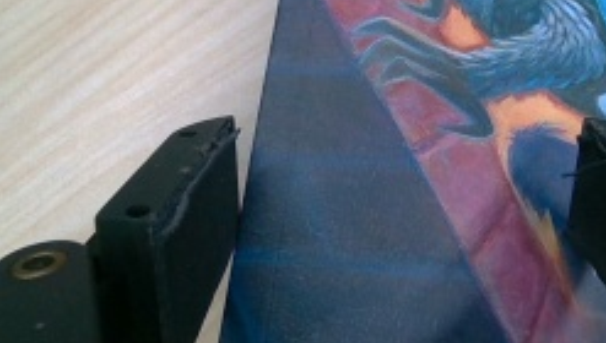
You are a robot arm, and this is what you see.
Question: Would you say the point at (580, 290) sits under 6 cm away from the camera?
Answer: No

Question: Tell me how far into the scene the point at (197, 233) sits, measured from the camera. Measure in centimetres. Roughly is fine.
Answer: 8 cm

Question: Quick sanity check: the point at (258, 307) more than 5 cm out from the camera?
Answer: Yes

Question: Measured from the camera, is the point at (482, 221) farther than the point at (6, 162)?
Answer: No

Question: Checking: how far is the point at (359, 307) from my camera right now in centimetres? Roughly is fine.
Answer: 9 cm

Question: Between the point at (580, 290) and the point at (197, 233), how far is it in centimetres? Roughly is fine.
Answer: 6 cm

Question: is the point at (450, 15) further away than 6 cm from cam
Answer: Yes

